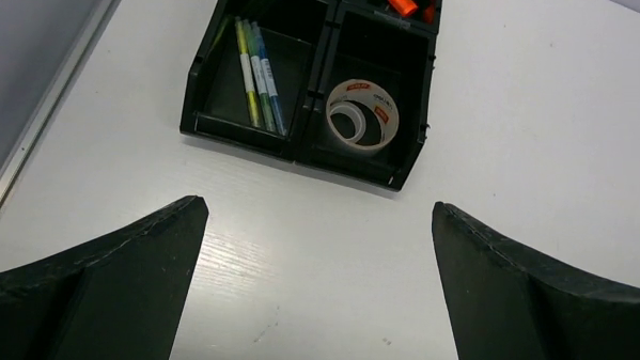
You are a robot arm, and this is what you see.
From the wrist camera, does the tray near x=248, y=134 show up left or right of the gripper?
With respect to the fingers, the tray is located on the left.
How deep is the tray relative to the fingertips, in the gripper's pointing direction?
Along where the gripper points, the separation between its tips and the tray is 210 mm.
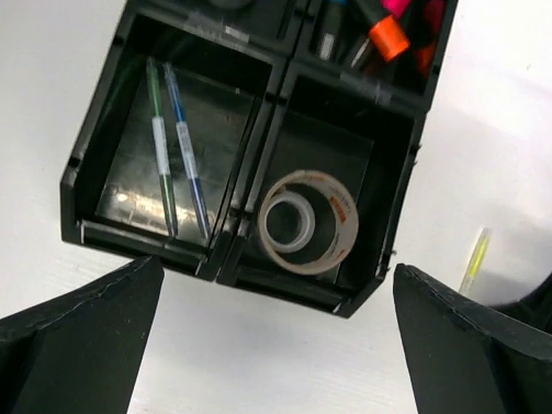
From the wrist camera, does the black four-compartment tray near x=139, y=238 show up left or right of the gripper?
With respect to the fingers, the black four-compartment tray is located on the left.
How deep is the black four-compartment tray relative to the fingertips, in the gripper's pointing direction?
Along where the gripper points, the separation between its tips and the black four-compartment tray is 114 mm.
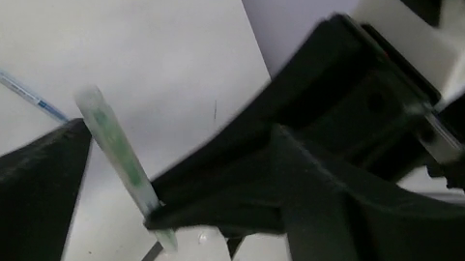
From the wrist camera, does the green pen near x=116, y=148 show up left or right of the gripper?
With respect to the fingers, the green pen near x=116, y=148 is located on the left.
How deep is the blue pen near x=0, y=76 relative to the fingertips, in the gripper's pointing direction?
Along where the gripper points, the separation between its tips and the blue pen near x=0, y=76 is 146 mm.
